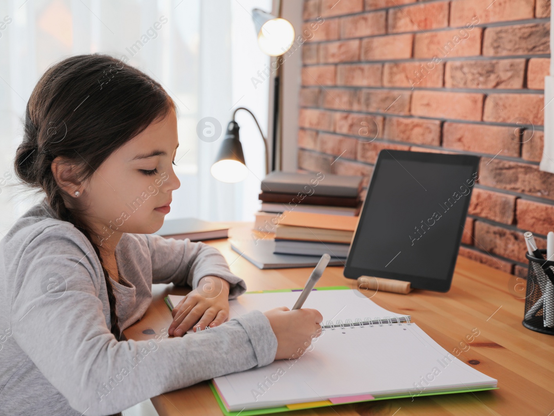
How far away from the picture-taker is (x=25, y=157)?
2.81 ft

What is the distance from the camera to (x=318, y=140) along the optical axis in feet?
6.57

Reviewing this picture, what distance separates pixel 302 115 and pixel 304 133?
7 cm

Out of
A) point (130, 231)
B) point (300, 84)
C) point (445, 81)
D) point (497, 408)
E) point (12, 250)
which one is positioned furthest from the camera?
point (300, 84)

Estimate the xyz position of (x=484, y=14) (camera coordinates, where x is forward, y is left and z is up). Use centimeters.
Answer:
(121, -49, 46)

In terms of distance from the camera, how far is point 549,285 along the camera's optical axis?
33.3 inches

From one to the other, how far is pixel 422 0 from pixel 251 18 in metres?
0.79

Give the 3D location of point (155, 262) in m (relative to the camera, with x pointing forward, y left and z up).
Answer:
(1.06, 0.25, -0.11)

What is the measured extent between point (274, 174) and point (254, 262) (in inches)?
16.8

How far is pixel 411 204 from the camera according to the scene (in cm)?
111

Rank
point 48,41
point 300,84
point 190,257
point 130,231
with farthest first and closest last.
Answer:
point 300,84 > point 48,41 > point 190,257 > point 130,231

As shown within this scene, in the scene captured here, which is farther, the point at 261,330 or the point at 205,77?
the point at 205,77

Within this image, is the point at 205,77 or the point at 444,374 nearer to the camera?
the point at 444,374

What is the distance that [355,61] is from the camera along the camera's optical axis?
177 cm

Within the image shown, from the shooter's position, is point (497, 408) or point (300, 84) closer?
point (497, 408)

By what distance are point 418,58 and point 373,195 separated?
0.52 m

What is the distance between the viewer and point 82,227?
0.84 m

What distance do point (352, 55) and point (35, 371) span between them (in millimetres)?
1414

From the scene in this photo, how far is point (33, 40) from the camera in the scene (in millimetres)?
1672

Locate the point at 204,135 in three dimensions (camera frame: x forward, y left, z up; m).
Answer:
(1.96, 0.28, 0.28)

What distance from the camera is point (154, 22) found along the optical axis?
1818mm

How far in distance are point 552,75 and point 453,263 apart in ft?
1.44

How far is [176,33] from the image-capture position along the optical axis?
188cm
